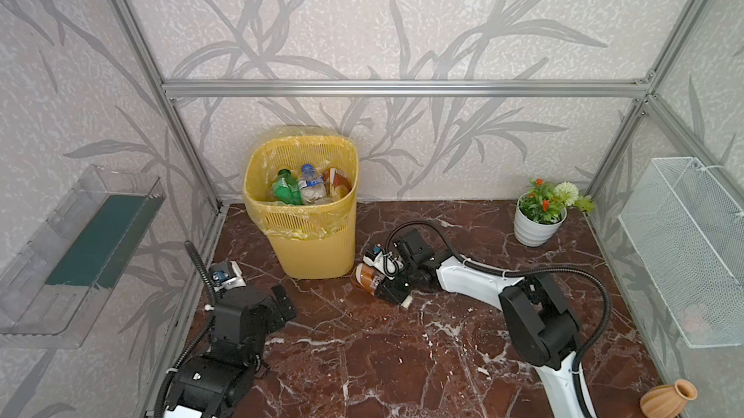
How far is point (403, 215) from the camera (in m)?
1.204
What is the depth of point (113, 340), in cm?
83.0
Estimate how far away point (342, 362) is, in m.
0.904
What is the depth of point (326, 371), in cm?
89.2
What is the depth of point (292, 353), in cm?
92.2
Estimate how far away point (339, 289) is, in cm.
103.4
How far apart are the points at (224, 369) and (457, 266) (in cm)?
42.6
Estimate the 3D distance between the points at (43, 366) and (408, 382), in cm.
67.2
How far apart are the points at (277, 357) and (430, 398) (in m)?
0.363
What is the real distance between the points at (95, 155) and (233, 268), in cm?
40.4
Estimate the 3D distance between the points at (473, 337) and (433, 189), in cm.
49.6
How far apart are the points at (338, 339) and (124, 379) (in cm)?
46.7
